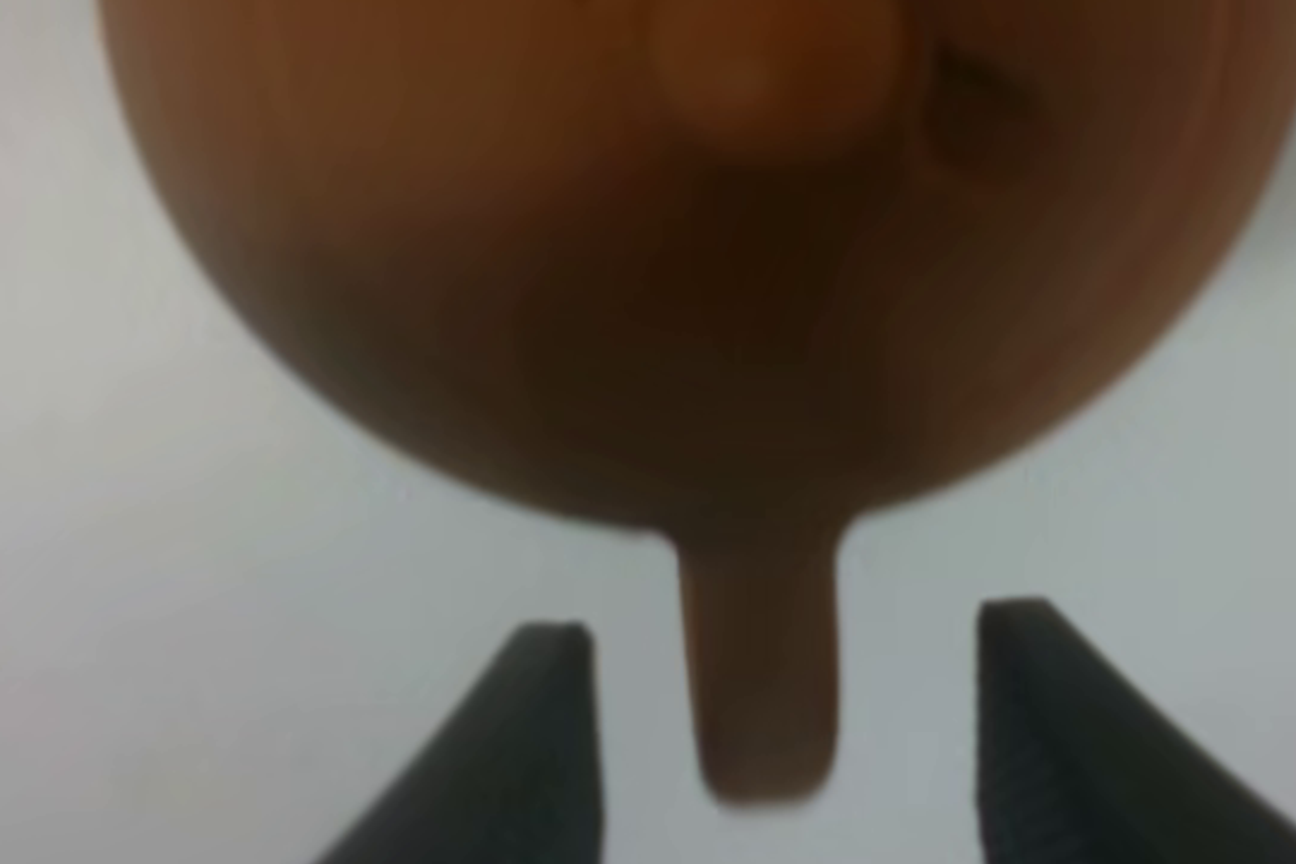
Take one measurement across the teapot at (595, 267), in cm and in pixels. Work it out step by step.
Actual span ≈ 10.7 cm
Opposite edges: (207, 267), (1215, 267)
Span in the image = 1215 - 207 = 1008 px
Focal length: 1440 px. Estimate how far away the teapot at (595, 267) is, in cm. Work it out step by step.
Depth = focal length × actual span / span in the image = 1440 × 10.7 / 1008 = 15.3 cm
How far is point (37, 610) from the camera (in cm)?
17.3
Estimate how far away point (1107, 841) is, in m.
0.084
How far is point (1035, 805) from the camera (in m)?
0.099
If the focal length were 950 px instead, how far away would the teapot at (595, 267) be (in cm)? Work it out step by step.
Depth = focal length × actual span / span in the image = 950 × 10.7 / 1008 = 10.1 cm
